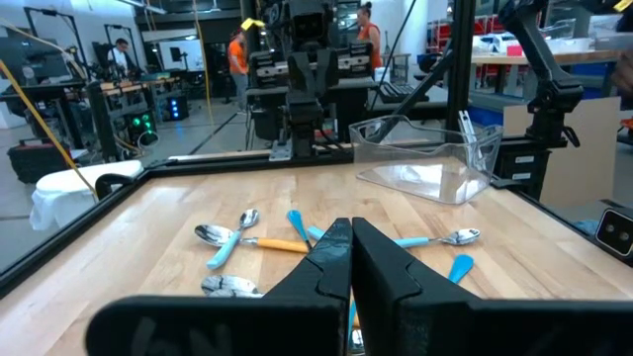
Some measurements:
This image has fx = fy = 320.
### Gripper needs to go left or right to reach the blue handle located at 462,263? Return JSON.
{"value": "right"}

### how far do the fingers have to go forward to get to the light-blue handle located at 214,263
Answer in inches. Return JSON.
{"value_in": 9.6}

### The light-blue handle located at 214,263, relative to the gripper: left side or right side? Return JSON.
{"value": "left"}

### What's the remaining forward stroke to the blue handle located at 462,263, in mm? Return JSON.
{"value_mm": 229}

